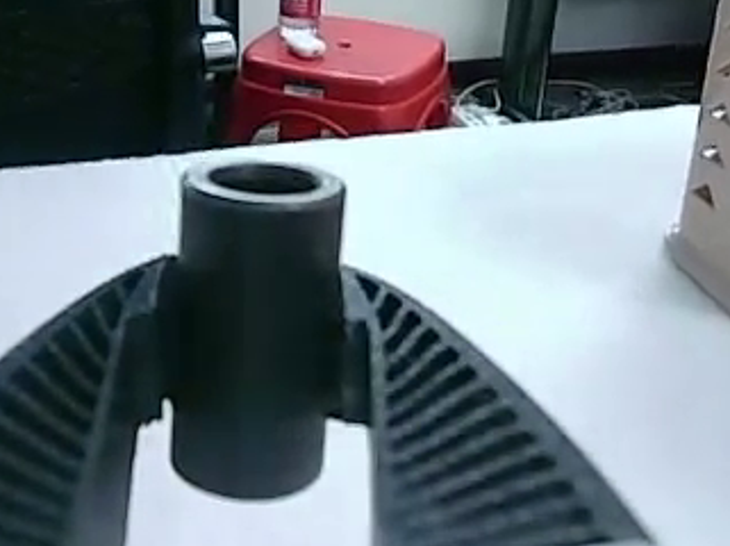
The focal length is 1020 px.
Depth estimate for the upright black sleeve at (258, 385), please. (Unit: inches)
approximately 4.7 in
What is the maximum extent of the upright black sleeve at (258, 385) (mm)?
approximately 40 mm
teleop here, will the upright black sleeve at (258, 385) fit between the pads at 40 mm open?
yes
